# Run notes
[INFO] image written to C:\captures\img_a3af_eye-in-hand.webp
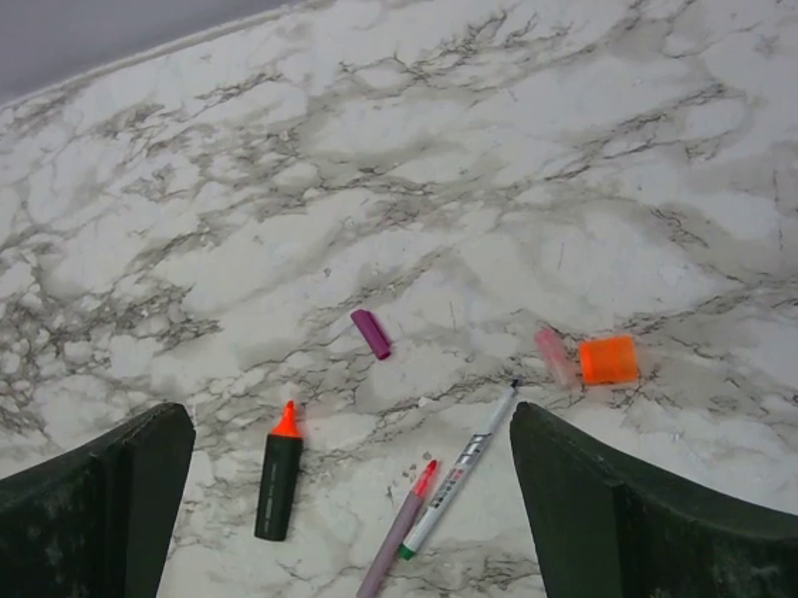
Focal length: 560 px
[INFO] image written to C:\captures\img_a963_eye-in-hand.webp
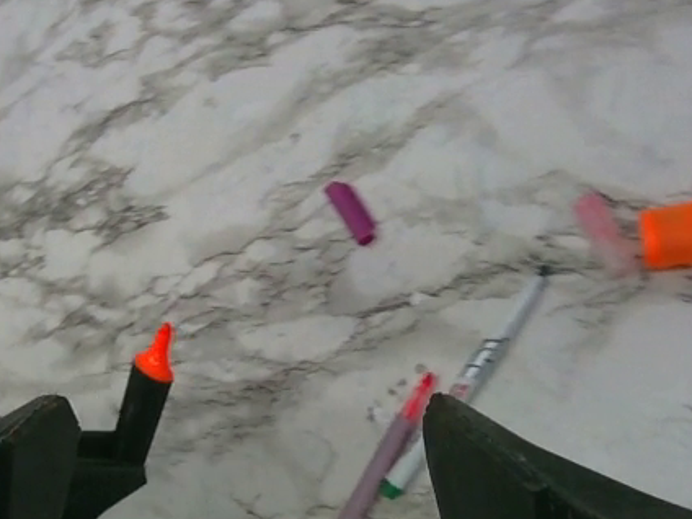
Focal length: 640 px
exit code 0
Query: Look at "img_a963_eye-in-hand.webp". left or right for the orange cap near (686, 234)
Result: right
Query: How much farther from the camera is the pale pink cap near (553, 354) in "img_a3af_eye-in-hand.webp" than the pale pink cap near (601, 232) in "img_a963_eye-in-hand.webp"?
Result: 5.5 cm
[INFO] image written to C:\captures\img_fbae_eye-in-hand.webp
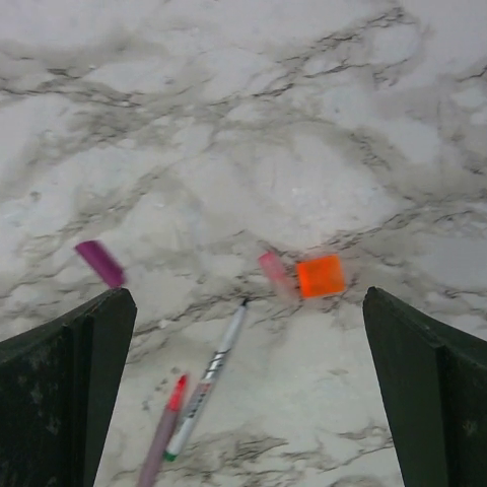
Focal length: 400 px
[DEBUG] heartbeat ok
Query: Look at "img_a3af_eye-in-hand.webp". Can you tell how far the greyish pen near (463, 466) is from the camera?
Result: 35.5 cm
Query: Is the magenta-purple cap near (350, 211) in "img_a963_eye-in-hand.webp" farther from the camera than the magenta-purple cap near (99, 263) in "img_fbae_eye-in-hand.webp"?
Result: yes
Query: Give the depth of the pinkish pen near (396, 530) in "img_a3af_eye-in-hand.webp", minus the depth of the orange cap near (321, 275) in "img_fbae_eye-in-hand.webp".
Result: 7.5 cm
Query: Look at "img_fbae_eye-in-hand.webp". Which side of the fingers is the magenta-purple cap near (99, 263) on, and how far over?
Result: left: 11.1 cm
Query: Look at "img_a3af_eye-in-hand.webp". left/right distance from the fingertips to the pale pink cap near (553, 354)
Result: right: 12.3 cm
